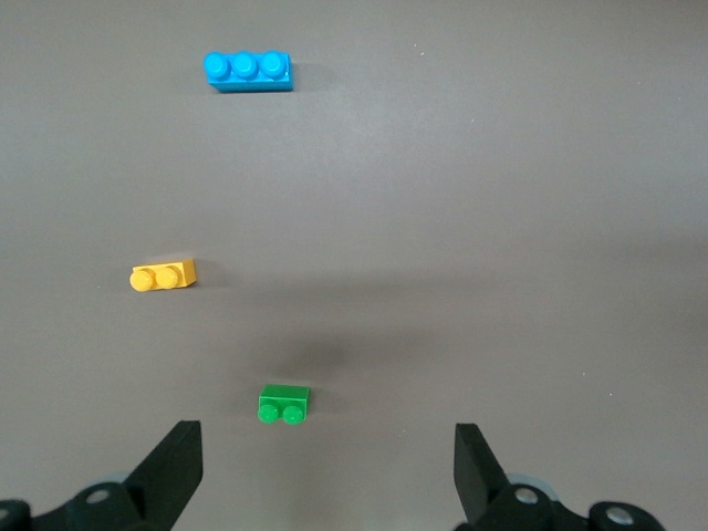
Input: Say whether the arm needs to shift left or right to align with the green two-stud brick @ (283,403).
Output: left
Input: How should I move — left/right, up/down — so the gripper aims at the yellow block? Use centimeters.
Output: 24.0 cm to the left, then 2.3 cm up
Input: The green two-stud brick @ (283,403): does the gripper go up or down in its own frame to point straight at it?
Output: down
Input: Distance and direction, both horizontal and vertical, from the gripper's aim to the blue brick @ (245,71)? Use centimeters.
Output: 11.7 cm to the left, then 25.7 cm up
